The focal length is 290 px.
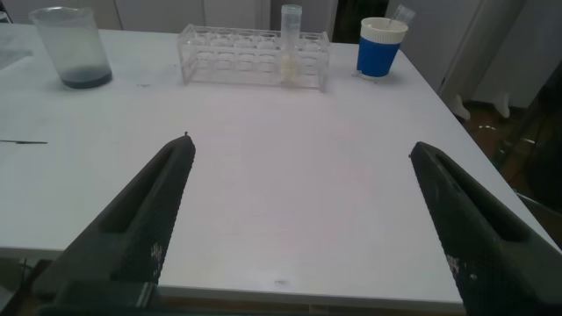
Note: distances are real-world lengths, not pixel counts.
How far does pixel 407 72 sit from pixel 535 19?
1581mm

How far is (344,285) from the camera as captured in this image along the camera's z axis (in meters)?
0.229

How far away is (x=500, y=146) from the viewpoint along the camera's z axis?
104.6 centimetres

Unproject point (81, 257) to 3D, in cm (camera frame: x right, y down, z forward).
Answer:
(-4.6, 2.3, 6.6)

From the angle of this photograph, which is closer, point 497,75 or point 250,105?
point 250,105

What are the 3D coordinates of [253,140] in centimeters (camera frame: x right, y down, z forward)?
(-3.3, -2.6, 36.8)

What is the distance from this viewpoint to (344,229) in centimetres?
27.0

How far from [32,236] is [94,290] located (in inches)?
10.50

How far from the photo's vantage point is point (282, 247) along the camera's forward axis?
0.253 meters

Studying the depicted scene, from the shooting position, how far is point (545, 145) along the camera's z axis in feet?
4.311

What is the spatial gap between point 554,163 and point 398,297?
1495mm

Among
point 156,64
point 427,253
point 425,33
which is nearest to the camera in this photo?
point 427,253

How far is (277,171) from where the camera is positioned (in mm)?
326

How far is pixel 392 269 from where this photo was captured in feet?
0.793

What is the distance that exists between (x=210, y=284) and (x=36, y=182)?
0.231 metres

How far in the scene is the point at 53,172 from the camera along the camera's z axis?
1.021 feet

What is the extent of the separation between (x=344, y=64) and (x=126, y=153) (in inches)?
16.95

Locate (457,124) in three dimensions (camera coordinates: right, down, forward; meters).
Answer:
(0.265, -0.055, 0.422)

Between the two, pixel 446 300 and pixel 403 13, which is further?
pixel 403 13

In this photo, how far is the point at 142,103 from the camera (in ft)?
1.403

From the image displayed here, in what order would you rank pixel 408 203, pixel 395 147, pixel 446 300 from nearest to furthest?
pixel 446 300 < pixel 408 203 < pixel 395 147

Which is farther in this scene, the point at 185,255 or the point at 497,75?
the point at 497,75

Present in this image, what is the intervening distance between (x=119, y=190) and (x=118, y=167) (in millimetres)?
39
